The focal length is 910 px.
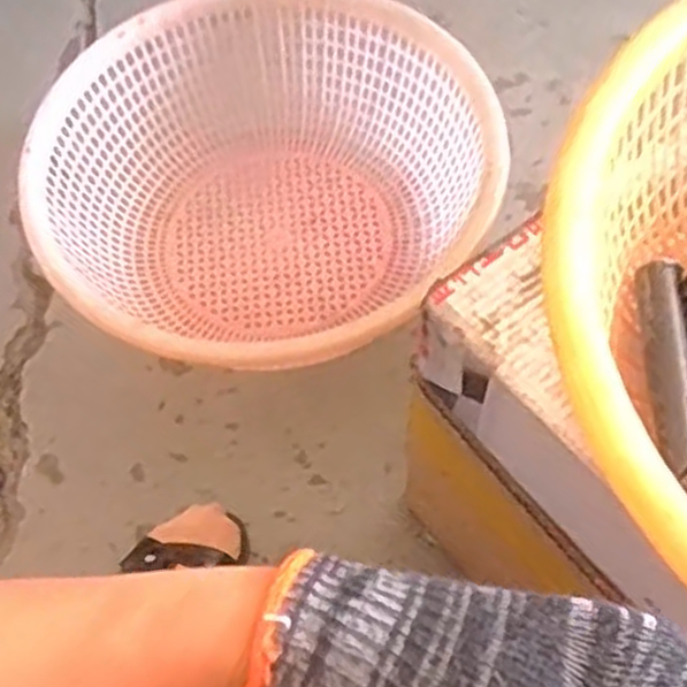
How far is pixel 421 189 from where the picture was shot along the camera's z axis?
0.907 m

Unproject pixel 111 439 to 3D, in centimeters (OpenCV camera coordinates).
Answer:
(-20.7, 8.6, 81.0)

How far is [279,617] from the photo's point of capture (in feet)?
0.650

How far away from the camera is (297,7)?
920 millimetres

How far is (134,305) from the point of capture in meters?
0.850

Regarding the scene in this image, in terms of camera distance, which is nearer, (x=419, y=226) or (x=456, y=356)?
(x=456, y=356)

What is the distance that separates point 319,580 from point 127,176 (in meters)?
0.755

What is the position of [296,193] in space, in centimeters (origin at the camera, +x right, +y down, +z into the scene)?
(-4.7, -14.7, 93.6)

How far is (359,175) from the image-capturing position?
94.2cm

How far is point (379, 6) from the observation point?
882mm

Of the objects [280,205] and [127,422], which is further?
[280,205]

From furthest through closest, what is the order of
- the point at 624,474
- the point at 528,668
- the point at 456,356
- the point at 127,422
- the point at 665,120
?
the point at 127,422
the point at 456,356
the point at 665,120
the point at 624,474
the point at 528,668

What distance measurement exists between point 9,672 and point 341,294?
69.2 centimetres

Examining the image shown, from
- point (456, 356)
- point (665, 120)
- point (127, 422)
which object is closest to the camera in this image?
point (665, 120)

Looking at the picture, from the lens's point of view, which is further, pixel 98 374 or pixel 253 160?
pixel 253 160

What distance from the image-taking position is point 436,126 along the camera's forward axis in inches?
34.59

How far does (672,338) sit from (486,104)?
43.1 centimetres

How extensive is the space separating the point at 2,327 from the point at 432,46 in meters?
0.471

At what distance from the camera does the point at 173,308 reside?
876mm

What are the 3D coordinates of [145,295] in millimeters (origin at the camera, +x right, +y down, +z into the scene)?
(-185, -44, 866)

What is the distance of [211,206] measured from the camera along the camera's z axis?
3.077 ft

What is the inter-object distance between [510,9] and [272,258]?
42.7 cm
